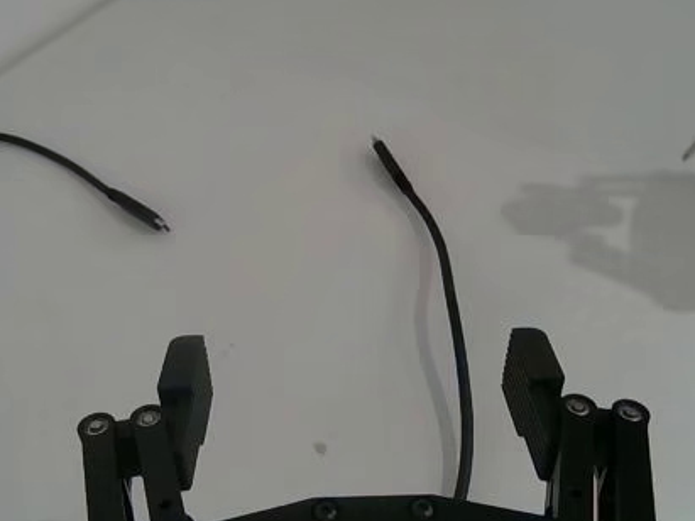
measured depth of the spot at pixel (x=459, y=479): 0.258 metres.
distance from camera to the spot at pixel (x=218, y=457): 0.269 metres.
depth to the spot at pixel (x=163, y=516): 0.124 metres.
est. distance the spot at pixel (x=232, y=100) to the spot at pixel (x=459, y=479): 0.265 metres.
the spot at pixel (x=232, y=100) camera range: 0.412 metres.
